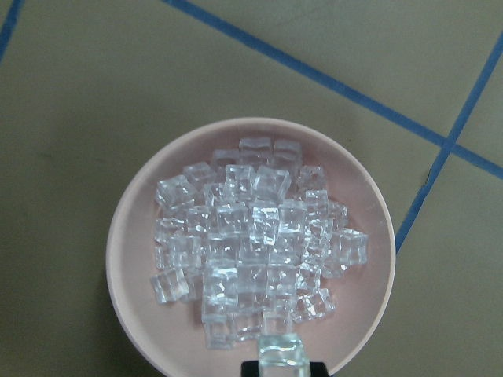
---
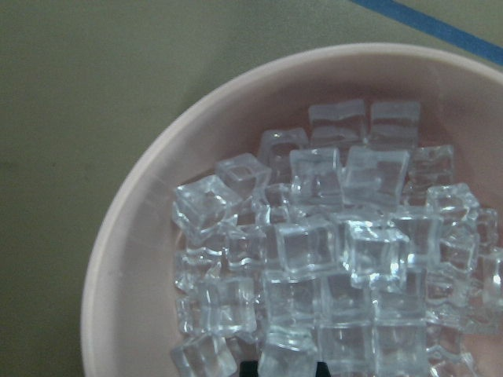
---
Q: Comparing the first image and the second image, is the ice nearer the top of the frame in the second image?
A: yes
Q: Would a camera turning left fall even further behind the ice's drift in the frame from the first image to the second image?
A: yes
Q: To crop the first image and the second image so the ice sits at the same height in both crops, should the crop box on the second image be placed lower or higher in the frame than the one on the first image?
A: higher
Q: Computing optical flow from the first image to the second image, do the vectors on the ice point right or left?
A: right
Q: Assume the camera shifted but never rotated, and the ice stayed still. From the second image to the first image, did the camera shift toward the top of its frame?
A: yes
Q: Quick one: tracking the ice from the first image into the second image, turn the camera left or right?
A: right
